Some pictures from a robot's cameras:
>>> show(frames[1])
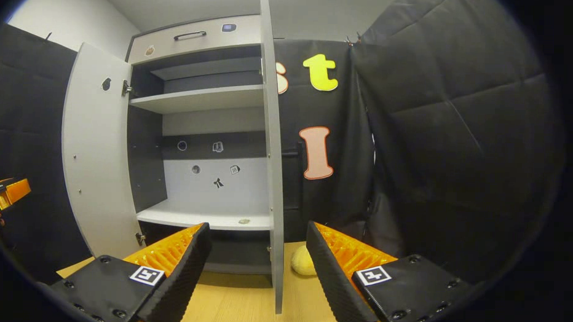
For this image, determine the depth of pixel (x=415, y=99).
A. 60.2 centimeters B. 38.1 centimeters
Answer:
A
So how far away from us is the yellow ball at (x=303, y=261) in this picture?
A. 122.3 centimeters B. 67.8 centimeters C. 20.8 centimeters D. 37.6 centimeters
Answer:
B
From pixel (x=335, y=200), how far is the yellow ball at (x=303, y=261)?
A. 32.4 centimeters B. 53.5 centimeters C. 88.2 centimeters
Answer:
B
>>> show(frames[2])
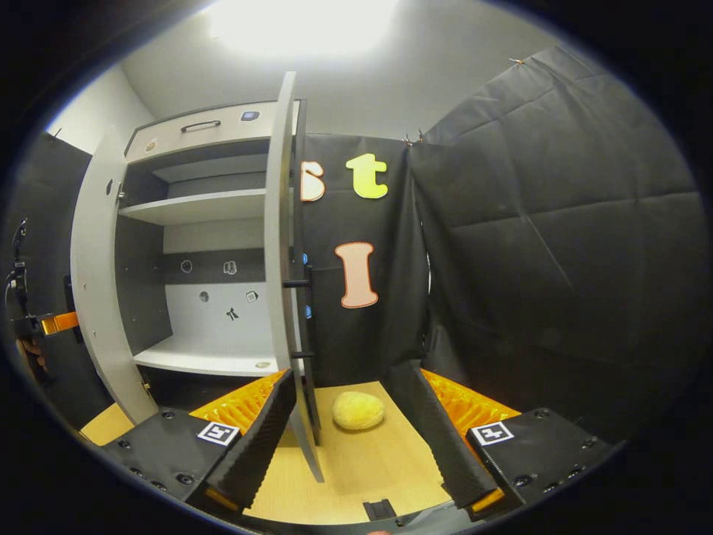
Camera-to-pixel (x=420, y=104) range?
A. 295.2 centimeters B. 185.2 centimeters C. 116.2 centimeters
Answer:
C
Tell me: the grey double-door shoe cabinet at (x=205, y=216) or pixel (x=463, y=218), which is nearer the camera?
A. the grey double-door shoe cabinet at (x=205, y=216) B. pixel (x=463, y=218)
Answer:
A
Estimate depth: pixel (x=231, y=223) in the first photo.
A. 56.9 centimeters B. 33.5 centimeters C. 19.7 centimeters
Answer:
A
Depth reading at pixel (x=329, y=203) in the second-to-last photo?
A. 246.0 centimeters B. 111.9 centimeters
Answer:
B
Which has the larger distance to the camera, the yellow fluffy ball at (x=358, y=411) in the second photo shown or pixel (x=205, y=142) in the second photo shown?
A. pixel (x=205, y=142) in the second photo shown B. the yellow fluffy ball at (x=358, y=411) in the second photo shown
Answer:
B
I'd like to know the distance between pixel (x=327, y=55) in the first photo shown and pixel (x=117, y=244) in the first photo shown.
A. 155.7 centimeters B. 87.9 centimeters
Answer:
A
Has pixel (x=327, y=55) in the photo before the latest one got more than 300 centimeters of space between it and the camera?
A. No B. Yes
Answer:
A
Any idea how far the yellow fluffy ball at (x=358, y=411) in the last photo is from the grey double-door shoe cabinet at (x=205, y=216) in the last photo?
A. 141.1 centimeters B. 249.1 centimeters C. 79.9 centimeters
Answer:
C
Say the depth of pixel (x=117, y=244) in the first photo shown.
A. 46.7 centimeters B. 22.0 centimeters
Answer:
A
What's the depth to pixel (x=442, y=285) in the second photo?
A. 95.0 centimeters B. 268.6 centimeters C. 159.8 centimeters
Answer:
A
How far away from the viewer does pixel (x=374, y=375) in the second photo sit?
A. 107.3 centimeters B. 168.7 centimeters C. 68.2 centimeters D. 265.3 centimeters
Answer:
A
